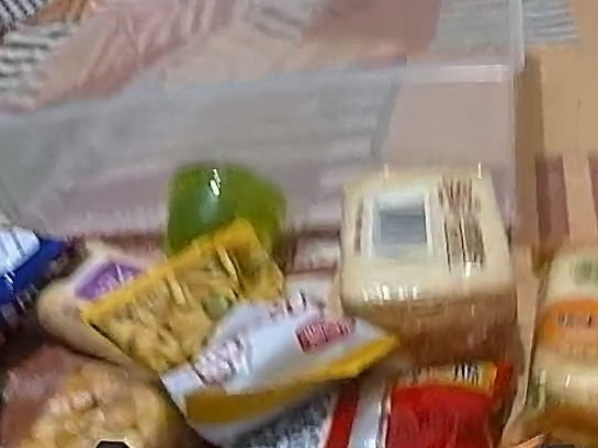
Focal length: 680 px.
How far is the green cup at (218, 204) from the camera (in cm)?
25.4
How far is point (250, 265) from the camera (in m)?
0.206
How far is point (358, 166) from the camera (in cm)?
24.1
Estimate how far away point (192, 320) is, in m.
0.189
